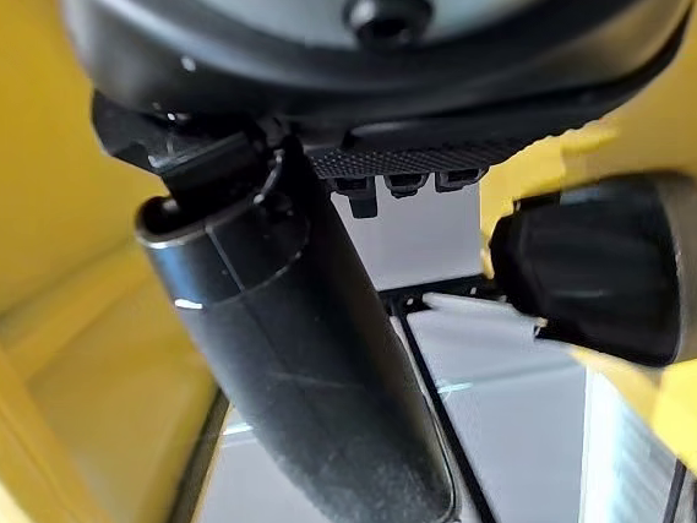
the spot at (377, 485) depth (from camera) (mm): 81
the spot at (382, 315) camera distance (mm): 76
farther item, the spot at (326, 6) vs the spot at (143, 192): spot at (143, 192)
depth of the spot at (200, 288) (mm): 61
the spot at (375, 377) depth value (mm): 73
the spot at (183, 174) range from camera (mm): 59
